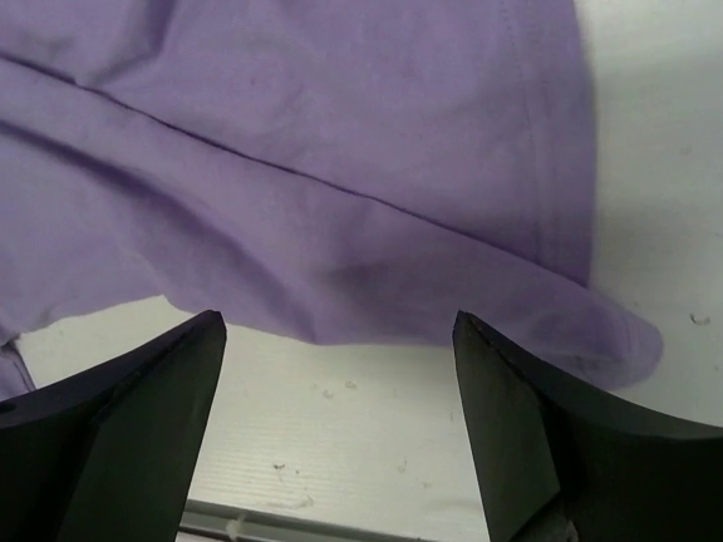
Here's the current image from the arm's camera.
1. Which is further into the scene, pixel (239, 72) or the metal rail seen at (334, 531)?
metal rail seen at (334, 531)
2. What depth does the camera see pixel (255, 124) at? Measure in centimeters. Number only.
19.2
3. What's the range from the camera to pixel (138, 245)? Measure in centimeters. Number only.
23.2
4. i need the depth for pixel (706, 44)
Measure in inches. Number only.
5.5
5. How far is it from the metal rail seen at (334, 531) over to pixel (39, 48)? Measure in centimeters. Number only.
29.7
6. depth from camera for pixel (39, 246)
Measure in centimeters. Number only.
26.5
